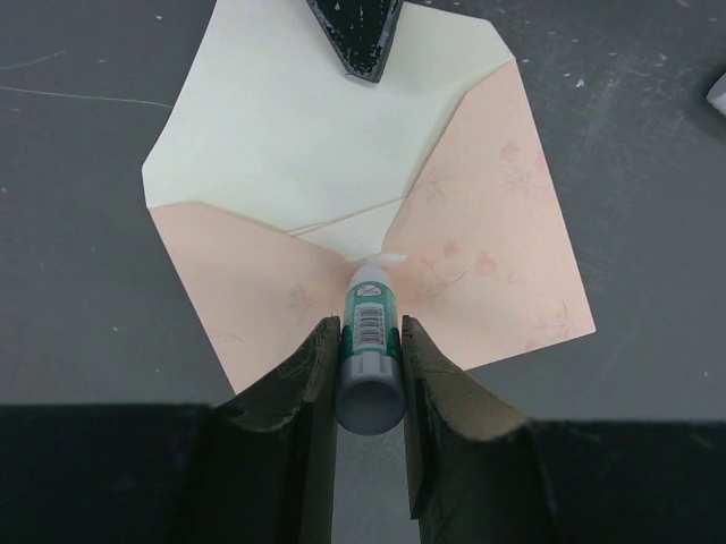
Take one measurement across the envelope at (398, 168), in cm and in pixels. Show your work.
Real size: about 16.3 cm
Endpoints: (162, 238), (534, 128)
Size in pixels = sqrt((534 - 162)^2 + (238 - 128)^2) = 388 px
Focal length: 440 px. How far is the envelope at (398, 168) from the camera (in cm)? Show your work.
Depth = focal length * real size / size in pixels = 440 * 16.3 / 388 = 18.5 cm
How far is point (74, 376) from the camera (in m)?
0.22
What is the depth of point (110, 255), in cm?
20.2
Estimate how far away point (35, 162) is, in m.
0.20
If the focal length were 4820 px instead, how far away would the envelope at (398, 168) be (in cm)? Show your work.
Depth = focal length * real size / size in pixels = 4820 * 16.3 / 388 = 202.5 cm
